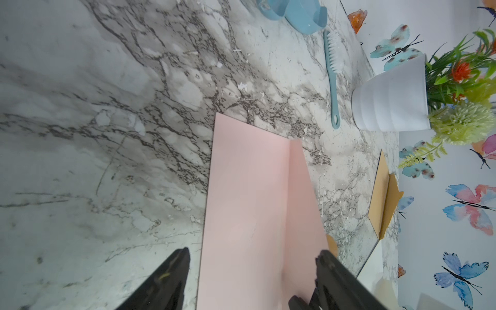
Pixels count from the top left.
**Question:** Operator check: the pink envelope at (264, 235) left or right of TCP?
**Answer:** Right.

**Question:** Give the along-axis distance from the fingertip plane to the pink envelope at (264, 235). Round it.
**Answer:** 0.07 metres.

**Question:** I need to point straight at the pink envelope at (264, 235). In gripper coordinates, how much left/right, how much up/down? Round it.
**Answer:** Right: 0.02 metres / down: 0.07 metres.

